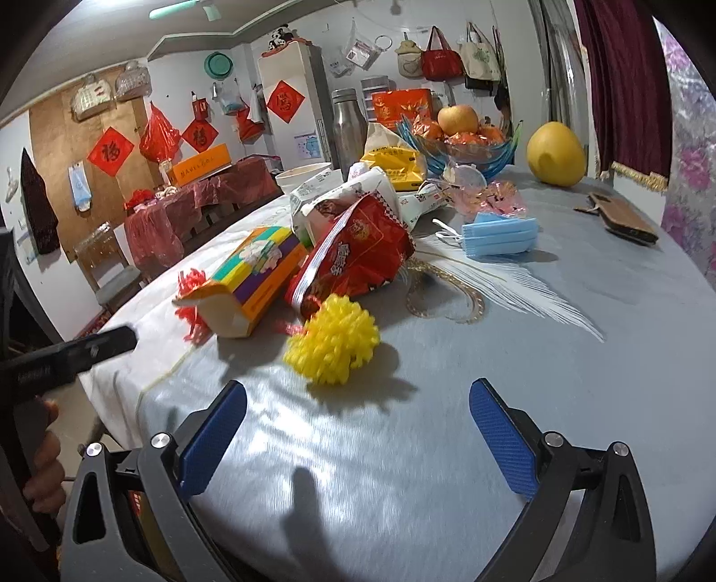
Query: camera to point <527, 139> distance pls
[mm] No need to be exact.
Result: 1553
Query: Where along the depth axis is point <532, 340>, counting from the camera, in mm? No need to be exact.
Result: 138
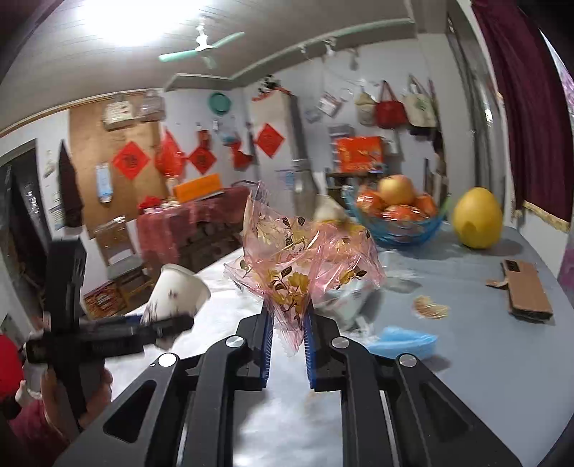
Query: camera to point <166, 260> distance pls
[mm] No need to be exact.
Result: 1477
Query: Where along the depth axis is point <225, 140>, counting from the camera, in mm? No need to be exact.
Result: 2745
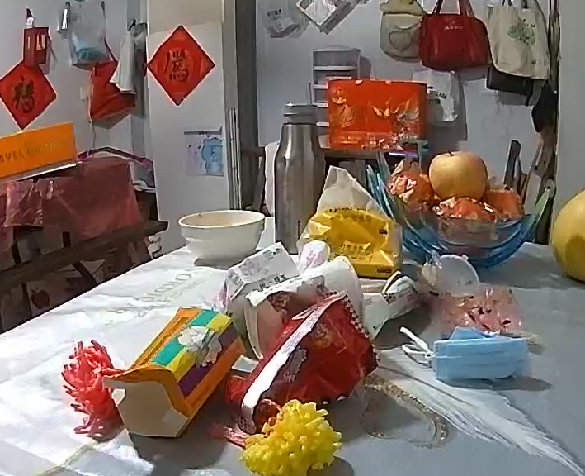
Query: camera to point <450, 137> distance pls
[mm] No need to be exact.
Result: 2485
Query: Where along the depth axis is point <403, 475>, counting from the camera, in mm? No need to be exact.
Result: 252
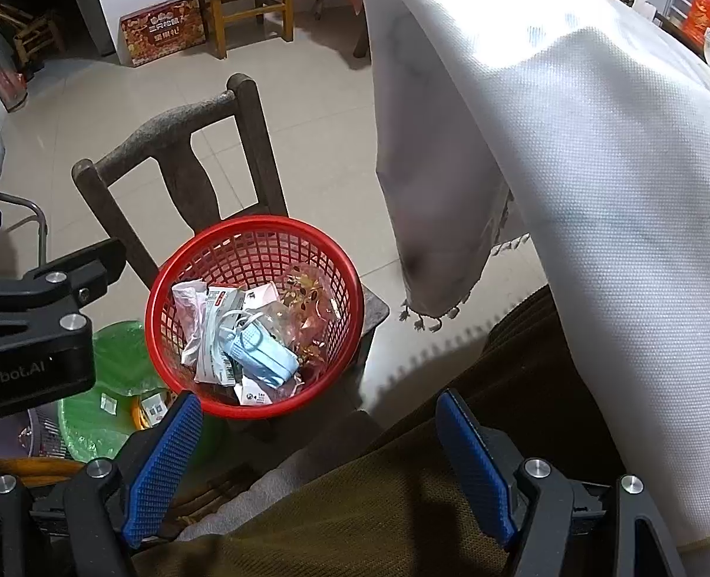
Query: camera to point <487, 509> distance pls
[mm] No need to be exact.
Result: 67
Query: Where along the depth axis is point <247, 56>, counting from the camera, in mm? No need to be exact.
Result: 1357
